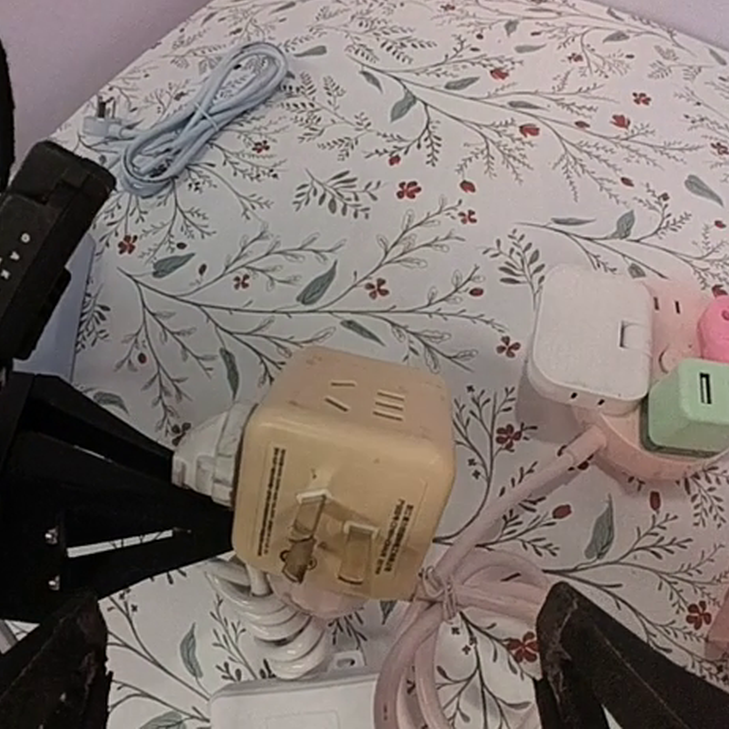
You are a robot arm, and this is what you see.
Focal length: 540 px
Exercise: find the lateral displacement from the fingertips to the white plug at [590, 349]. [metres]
right 0.116 metres
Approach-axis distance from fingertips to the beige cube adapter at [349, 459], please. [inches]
1.9 inches
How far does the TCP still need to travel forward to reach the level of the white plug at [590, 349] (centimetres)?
12.5 centimetres
